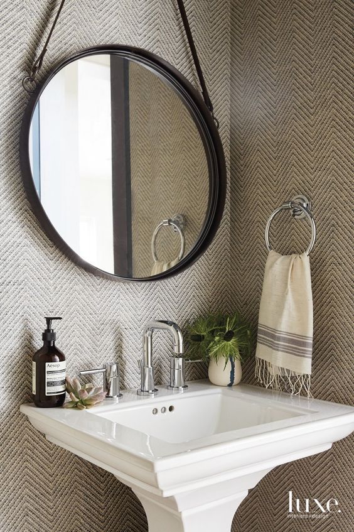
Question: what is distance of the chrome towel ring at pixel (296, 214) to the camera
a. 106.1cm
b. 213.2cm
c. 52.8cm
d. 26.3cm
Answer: b. 213.2cm

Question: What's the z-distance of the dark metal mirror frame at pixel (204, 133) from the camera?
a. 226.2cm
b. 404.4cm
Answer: a. 226.2cm

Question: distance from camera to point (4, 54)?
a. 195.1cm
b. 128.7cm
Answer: a. 195.1cm

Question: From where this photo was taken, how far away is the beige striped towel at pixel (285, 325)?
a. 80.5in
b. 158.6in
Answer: a. 80.5in

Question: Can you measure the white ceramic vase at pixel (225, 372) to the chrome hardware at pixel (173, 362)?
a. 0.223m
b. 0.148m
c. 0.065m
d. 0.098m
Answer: b. 0.148m

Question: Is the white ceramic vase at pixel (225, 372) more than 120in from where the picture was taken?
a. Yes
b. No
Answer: b. No

